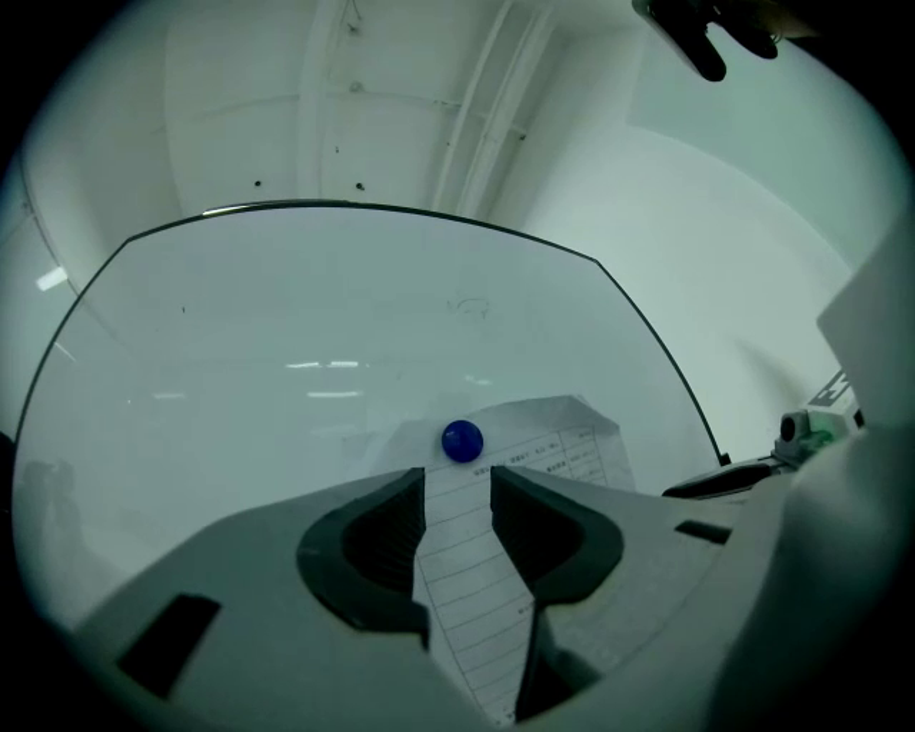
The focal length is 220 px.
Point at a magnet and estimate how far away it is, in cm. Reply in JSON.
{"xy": [461, 442], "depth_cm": 13.9}
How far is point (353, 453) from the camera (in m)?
0.124
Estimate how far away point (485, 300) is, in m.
0.248
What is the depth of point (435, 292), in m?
0.231
